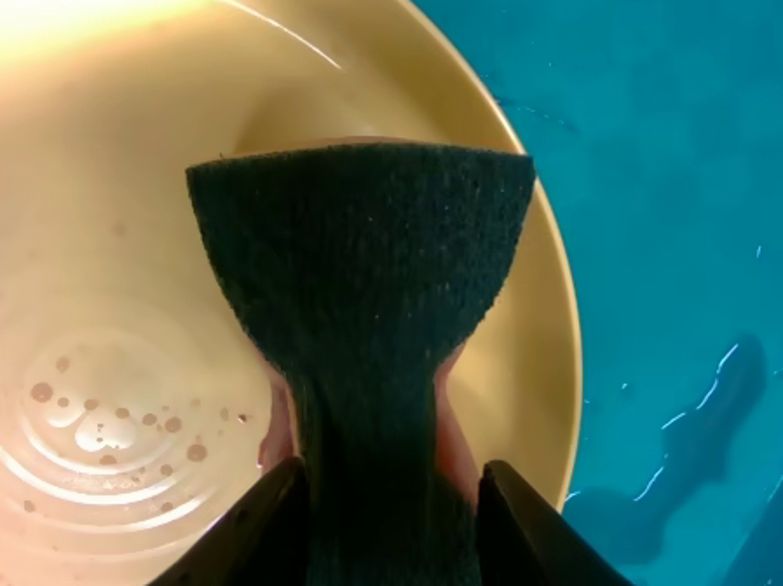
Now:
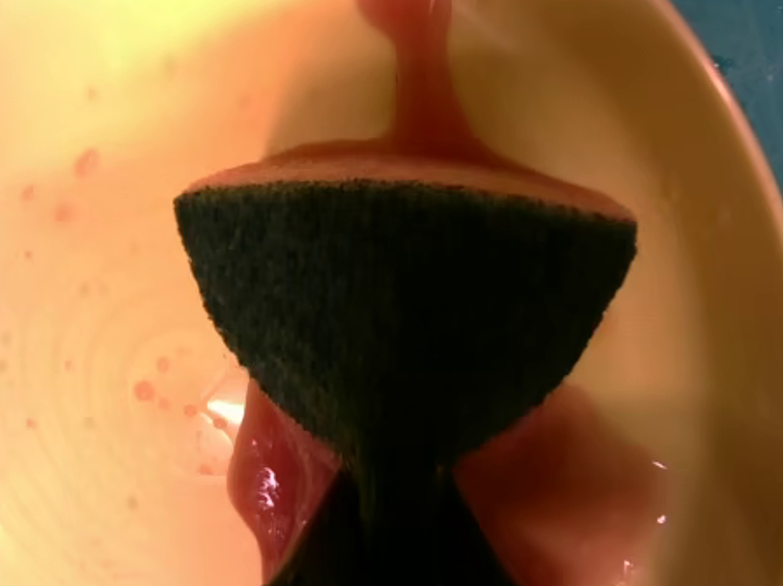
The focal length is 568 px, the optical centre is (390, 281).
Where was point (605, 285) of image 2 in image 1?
moved
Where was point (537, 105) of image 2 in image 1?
hidden
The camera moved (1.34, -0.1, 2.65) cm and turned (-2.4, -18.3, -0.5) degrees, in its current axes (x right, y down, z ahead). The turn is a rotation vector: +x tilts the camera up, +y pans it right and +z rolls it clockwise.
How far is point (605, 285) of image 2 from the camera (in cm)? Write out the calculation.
Match in image 1: it moved, so can't triangulate
Estimated depth ≈ 7.5 cm
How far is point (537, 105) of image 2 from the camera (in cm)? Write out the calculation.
Match in image 1: hidden, so can't triangulate
Estimated depth ≈ 8.3 cm
